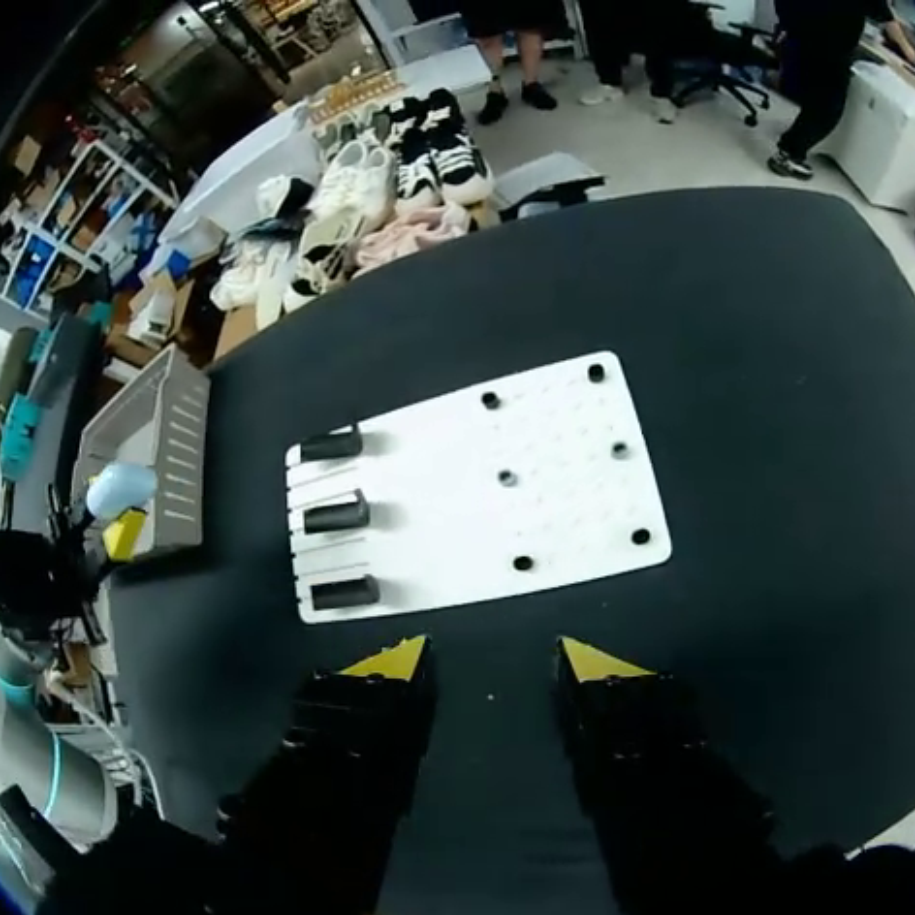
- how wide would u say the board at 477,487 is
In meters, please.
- 0.158 meters.
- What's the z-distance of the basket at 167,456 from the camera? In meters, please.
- 0.338 meters.
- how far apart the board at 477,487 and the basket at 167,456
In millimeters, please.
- 346 millimeters.
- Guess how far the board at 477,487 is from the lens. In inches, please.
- 11.6 inches.
